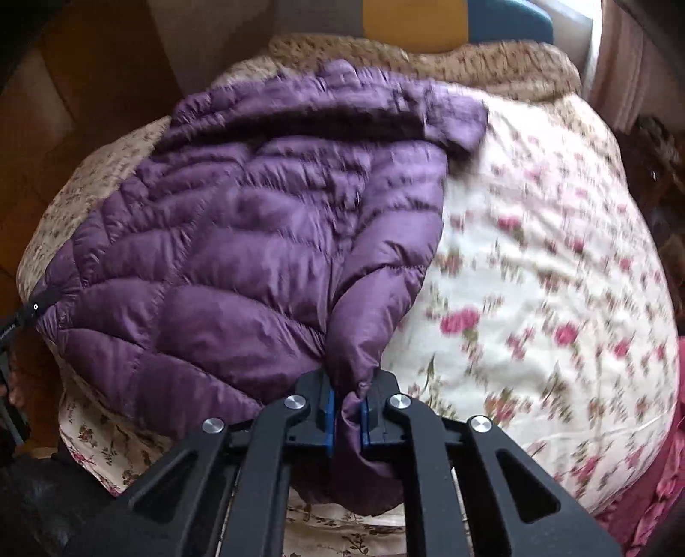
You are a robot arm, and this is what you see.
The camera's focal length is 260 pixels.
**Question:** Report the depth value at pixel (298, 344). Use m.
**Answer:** 0.141 meters.

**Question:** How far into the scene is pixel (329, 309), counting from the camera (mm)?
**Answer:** 153 millimeters.

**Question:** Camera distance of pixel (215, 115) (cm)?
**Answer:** 29.8 centimeters.

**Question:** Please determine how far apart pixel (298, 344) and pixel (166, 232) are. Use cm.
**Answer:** 16.9 centimeters.

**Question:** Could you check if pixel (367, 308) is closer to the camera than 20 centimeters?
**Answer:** Yep.

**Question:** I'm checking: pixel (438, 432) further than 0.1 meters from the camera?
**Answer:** Nope.

